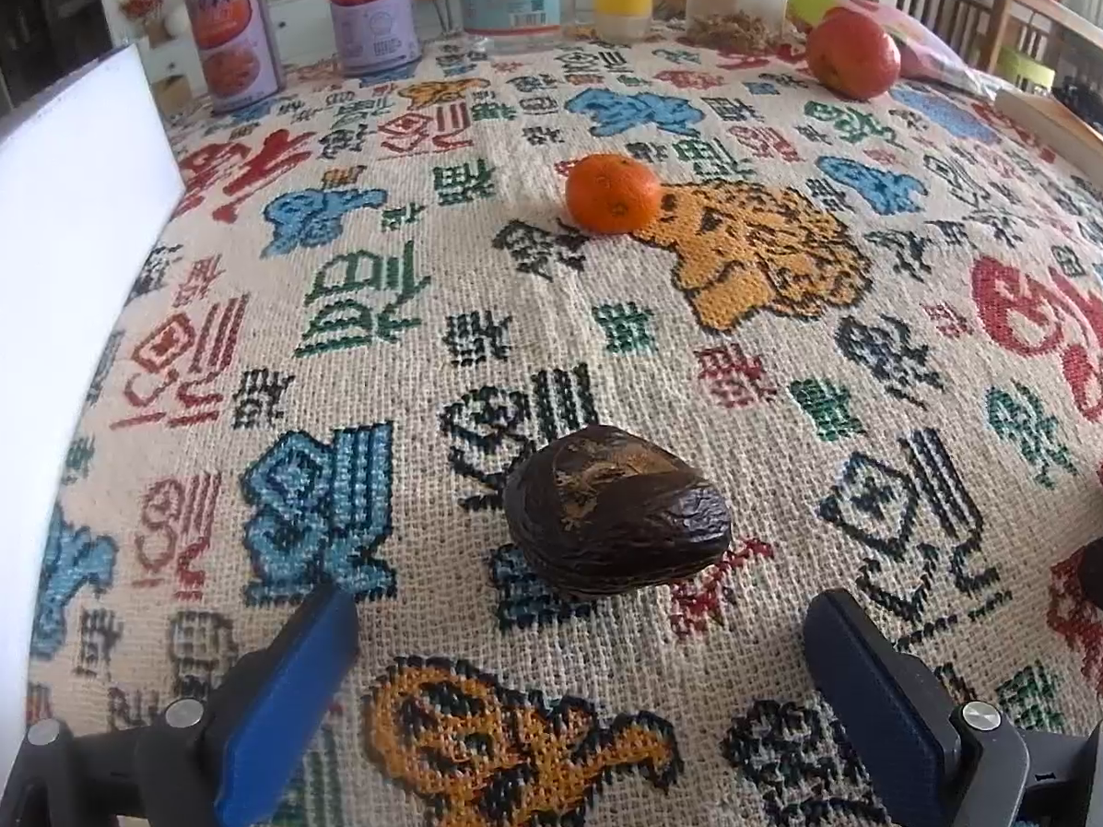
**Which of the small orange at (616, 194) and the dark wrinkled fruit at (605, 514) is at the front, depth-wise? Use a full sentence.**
Comparing the small orange at (616, 194) and the dark wrinkled fruit at (605, 514), the smaller distance from the camera belongs to the dark wrinkled fruit.

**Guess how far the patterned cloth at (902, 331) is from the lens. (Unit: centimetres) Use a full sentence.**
The scene depth at the patterned cloth at (902, 331) is 16.6 centimeters.

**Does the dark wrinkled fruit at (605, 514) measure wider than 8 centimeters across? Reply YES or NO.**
NO

